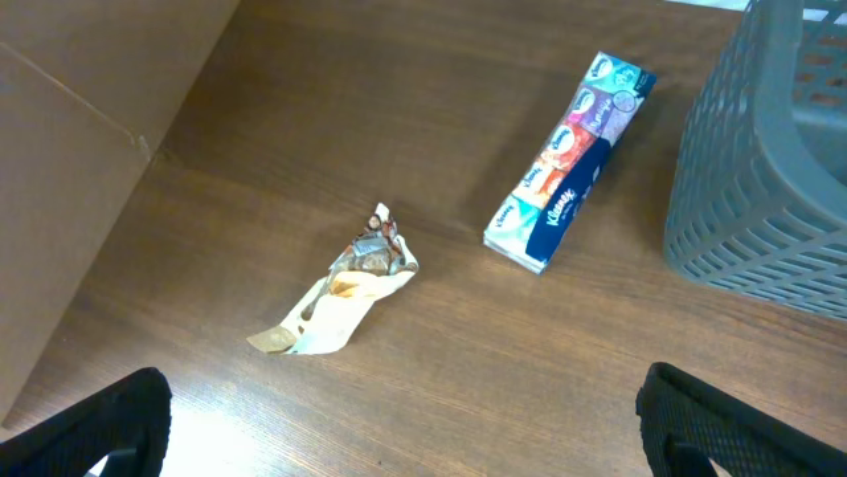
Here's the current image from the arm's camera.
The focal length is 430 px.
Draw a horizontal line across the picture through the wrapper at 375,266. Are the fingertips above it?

No.

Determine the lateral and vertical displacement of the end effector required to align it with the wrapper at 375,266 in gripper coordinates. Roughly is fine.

You'd move 5 cm to the left and 15 cm down.

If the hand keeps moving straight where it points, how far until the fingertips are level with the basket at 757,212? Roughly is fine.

I'd say 18 cm.

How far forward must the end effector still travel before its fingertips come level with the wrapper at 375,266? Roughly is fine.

About 32 cm, forward only.

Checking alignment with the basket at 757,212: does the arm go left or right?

Right, I think.

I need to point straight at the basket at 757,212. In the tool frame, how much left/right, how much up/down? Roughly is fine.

To line the gripper up with the basket at 757,212 in its own frame, it should move 21 cm to the right and 3 cm down.

